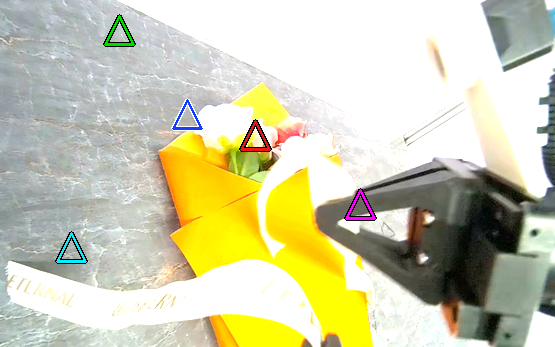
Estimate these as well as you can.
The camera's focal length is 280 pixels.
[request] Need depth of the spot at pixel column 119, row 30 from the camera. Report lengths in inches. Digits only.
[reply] 16.9
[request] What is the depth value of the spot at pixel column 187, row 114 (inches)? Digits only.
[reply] 17.0
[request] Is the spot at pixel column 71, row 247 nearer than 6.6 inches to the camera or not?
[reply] No.
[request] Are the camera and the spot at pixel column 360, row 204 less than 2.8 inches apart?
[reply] No.
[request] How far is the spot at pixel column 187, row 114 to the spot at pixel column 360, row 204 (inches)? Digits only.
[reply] 13.4
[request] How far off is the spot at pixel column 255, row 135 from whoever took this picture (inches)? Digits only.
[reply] 16.7
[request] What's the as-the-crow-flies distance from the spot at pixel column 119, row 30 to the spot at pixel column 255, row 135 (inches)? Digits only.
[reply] 8.7
